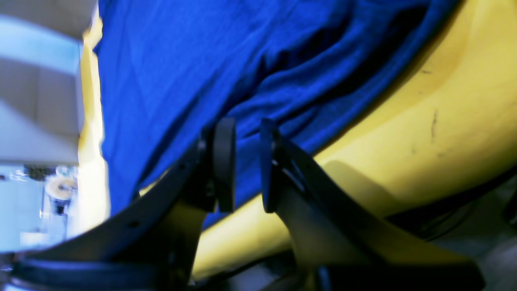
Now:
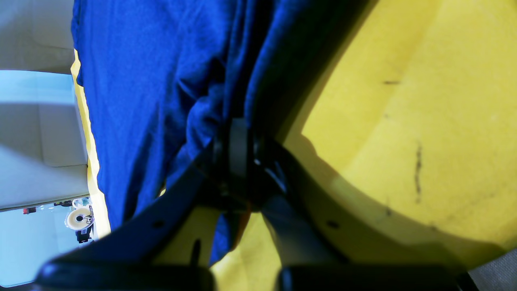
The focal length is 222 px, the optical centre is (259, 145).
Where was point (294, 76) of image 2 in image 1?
[364, 77]
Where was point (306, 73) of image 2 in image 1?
[372, 77]
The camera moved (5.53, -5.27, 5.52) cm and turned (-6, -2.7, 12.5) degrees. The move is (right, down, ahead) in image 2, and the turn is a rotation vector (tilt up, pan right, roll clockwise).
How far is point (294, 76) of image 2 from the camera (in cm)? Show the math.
Same point in image 1: (364, 77)
Lens distortion: small
Without the rotation = (364, 77) rotated by (6, 2.7, -12.5) degrees = (361, 25)
Disparity in x = 361 − 294 = 67 px
Pixels from centre = 361 − 259 = 102 px
Depth = (focal length × move right − pixels from centre × move ahead) / disparity = (222 × 5.53 − 102 × 5.52) / 67 = (1227.66 − 563.04) / 67 = 664.62 / 67 = 9.9 cm
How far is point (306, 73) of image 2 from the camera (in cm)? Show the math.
Same point in image 1: (372, 77)
Lens distortion: small
Without the rotation = (372, 77) rotated by (6, 2.7, -12.5) degrees = (370, 23)
Disparity in x = 370 − 306 = 64 px
Pixels from centre = 370 − 259 = 111 px
Depth = (focal length × move right − pixels from centre × move ahead) / disparity = (222 × 5.53 − 111 × 5.52) / 64 = (1227.66 − 612.72) / 64 = 614.94 / 64 = 9.6 cm
